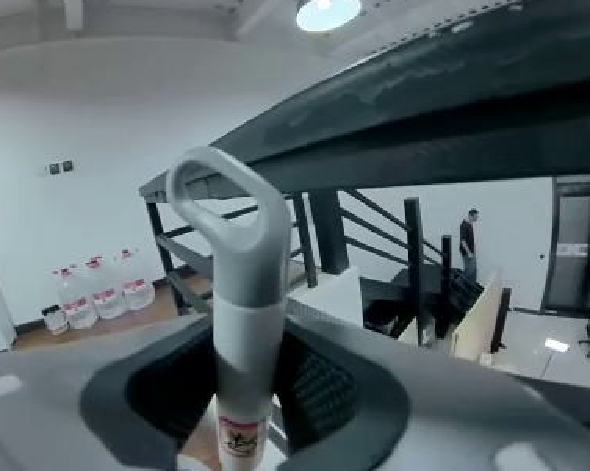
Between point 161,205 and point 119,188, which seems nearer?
point 119,188

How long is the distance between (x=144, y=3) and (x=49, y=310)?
329.1 cm

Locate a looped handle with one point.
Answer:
(243, 273)

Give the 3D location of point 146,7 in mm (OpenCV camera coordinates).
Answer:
(-1530, -2459, 1503)

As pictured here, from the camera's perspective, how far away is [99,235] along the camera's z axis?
1750mm

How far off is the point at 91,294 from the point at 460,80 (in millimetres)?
2445

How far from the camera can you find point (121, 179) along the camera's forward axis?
180.7cm

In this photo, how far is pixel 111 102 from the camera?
1587mm

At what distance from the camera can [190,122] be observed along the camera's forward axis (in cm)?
215.6

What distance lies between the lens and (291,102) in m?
0.153

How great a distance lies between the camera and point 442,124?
0.100 m

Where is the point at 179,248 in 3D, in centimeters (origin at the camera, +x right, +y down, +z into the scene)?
(-36.5, 4.8, 69.7)

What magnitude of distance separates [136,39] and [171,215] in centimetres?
193.7

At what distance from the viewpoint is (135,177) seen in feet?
6.214

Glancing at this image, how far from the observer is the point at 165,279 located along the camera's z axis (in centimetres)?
224.3

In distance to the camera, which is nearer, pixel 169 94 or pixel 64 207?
pixel 64 207

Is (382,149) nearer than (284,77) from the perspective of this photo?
Yes

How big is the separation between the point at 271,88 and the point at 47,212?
9.789ft
